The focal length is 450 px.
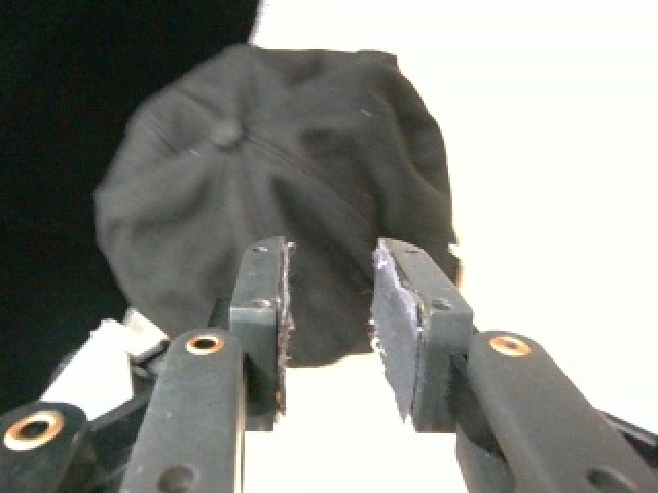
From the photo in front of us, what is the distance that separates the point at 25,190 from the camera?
993 millimetres

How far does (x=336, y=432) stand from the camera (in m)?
0.409

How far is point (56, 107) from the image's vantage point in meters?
0.992

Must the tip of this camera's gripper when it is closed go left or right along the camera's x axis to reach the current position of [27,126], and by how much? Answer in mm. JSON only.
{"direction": "left", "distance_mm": 688}

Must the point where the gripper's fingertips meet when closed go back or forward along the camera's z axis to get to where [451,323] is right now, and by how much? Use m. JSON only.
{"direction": "back", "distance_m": 0.037}

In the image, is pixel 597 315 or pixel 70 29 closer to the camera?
pixel 597 315

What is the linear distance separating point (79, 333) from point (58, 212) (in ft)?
1.196

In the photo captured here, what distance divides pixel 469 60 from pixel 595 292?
0.794 ft

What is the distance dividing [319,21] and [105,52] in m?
0.733

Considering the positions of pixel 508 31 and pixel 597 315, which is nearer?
pixel 597 315

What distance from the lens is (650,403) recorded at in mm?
301

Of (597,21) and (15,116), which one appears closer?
(597,21)

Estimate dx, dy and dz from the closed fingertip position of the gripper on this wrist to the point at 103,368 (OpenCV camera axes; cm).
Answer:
(-15.5, 7.6, 18.1)

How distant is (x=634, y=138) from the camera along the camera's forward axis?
34.9cm

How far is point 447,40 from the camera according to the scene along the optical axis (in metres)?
0.458

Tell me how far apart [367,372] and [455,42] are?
33.3cm

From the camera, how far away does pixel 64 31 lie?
96.2 centimetres

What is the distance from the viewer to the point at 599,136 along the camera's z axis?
0.362 m

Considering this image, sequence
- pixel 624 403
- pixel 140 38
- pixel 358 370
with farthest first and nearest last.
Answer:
pixel 140 38 > pixel 358 370 > pixel 624 403

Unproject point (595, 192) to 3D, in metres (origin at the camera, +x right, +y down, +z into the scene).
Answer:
(0.198, -0.041, 0.352)

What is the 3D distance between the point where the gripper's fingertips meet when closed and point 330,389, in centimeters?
33.6

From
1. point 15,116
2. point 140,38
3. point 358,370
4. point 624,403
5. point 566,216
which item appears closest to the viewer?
point 624,403

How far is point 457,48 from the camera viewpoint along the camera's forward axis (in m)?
0.449

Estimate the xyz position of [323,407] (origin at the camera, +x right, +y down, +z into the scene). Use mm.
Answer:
(-6, 153, 422)

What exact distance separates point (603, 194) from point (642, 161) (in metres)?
0.033

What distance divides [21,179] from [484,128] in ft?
3.378

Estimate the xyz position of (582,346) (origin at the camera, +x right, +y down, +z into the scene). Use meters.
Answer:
(0.177, 0.070, 0.327)
